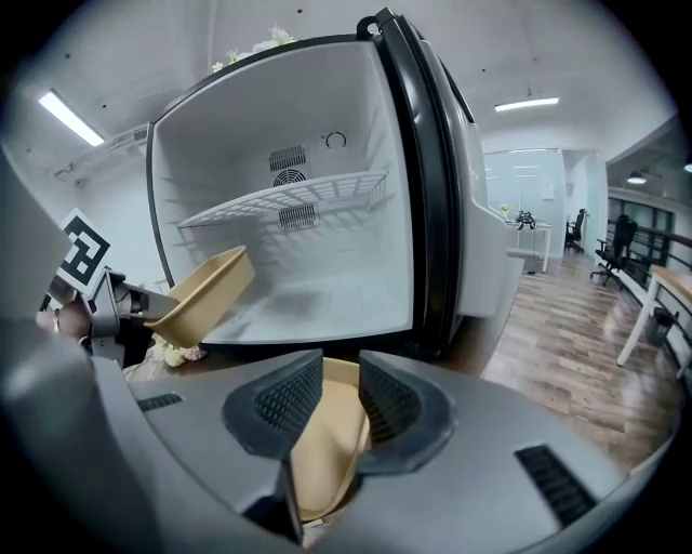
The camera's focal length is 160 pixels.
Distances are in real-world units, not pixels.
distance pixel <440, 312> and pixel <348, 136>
Straight line: 40.5 cm.
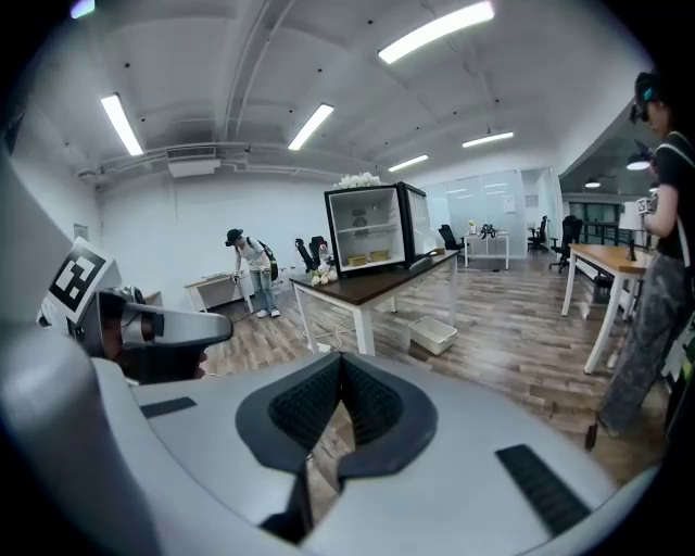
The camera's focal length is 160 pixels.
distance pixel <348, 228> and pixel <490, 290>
Straight line: 240.0 cm.
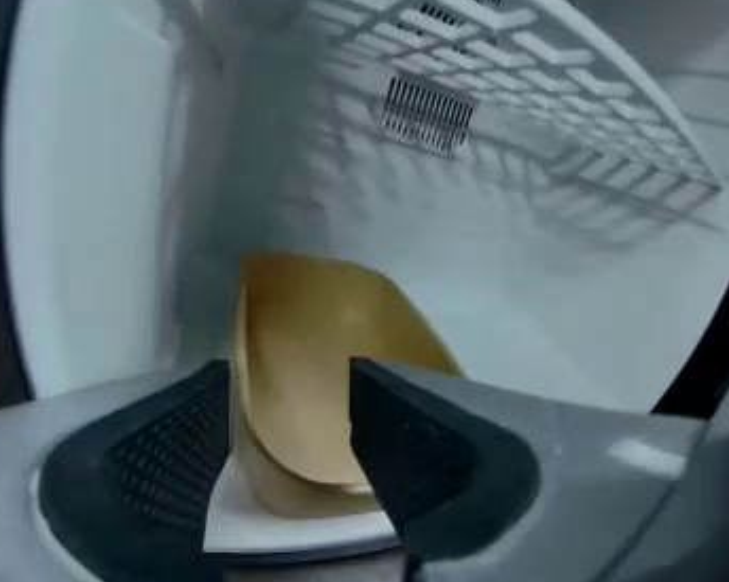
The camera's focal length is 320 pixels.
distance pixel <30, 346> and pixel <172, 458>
Straight line: 5.4 cm.
